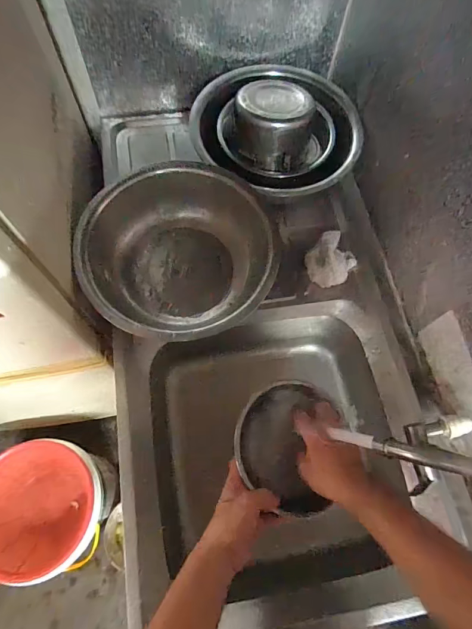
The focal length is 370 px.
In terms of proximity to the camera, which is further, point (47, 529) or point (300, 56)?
point (47, 529)

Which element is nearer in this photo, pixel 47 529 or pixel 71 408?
pixel 47 529

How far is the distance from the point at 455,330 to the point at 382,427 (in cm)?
21.6

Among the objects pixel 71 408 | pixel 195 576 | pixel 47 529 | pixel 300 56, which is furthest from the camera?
pixel 71 408

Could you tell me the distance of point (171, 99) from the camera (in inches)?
33.86

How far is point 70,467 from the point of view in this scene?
1.10 m

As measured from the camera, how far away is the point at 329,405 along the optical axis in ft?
1.85

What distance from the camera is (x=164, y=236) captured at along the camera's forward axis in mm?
708

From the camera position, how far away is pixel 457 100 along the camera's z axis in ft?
1.64

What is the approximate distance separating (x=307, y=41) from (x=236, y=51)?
0.16 meters

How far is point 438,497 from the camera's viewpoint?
0.58 metres

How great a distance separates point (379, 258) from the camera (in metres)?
0.76

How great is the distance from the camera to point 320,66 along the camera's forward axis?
2.765 feet

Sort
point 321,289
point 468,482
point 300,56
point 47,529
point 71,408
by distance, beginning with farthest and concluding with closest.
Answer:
1. point 71,408
2. point 47,529
3. point 300,56
4. point 321,289
5. point 468,482

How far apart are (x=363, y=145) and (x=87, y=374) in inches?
40.31

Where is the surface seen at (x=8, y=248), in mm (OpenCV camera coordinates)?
(-246, -72, 401)

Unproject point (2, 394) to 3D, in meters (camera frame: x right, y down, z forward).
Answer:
(-0.650, 0.221, 1.029)

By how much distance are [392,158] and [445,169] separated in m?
0.15

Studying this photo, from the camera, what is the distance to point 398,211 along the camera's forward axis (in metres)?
0.68

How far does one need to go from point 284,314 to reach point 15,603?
1.27 meters

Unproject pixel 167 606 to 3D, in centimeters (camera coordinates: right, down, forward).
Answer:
(-7.0, 29.5, 37.5)

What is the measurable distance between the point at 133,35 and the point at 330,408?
790mm
